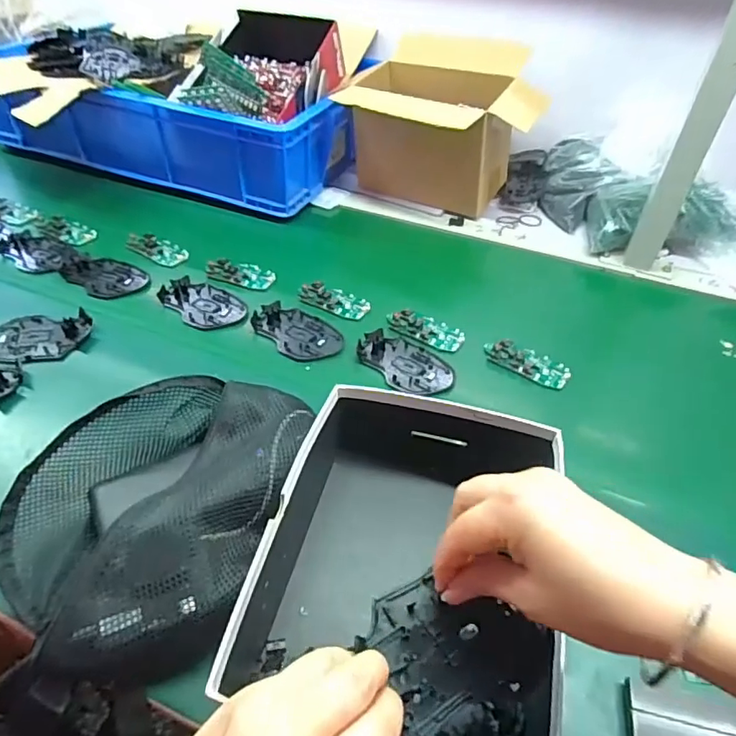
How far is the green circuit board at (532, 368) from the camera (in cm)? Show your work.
Endpoints: (484, 345), (568, 382)
Actual size ~ 10.5 cm
Size in pixels = sqrt((568 - 484)**2 + (382 - 345)**2) = 92 px
Focal length ~ 530 px
Depth = focal length * actual size / size in pixels = 530 * 10.5 / 92 = 60.5 cm
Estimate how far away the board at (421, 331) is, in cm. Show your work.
Endpoints: (388, 314), (462, 346)
Actual size ~ 9.8 cm
Size in pixels = sqrt((462 - 388)**2 + (346 - 314)**2) = 81 px
Depth = focal length * actual size / size in pixels = 530 * 9.8 / 81 = 64.1 cm
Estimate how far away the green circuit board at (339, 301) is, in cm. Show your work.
Endpoints: (300, 288), (368, 313)
Actual size ~ 9.4 cm
Size in pixels = sqrt((368 - 300)**2 + (313 - 288)**2) = 72 px
Depth = focal length * actual size / size in pixels = 530 * 9.4 / 72 = 69.2 cm
